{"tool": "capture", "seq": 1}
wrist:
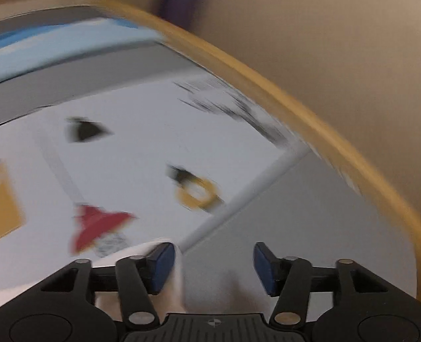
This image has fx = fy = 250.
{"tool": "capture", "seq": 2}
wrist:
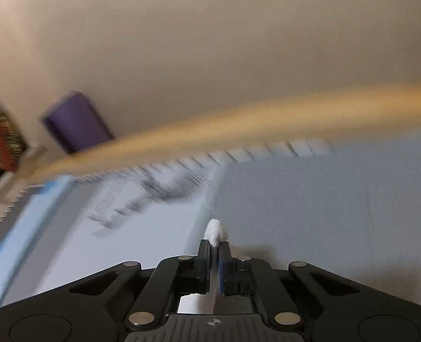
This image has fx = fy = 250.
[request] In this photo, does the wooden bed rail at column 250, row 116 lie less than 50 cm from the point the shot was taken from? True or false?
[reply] true
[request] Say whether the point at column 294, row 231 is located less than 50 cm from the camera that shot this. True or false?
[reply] true
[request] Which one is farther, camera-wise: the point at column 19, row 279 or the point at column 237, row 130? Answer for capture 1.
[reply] point at column 237, row 130
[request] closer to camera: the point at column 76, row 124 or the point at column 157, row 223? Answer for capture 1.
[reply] point at column 157, row 223
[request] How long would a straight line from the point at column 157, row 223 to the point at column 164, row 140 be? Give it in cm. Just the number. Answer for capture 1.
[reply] 14.2
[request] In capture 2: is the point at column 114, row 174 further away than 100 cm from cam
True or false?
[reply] false
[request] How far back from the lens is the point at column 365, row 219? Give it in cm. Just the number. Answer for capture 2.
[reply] 20.3
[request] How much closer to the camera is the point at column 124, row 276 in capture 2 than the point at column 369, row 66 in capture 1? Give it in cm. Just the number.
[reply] 54.0
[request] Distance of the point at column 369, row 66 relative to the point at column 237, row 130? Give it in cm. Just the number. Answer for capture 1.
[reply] 56.0
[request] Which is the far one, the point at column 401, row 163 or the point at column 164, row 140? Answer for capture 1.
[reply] point at column 401, row 163
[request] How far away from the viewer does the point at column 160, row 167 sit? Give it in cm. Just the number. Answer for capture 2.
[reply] 47.5
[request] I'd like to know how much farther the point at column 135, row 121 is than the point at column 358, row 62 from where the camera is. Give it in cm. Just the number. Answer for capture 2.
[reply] 42.5
